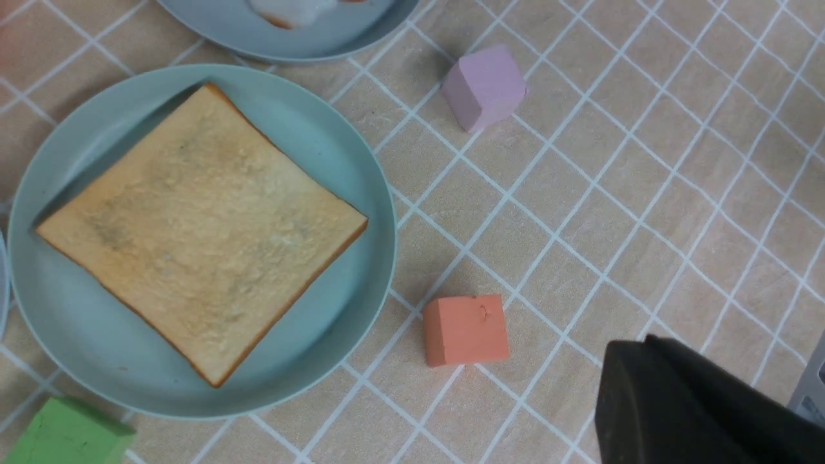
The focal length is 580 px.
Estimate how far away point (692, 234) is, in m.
0.390
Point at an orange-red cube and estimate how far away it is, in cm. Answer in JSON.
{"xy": [465, 330], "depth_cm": 30.2}
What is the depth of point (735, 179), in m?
0.411
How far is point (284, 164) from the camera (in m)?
0.318
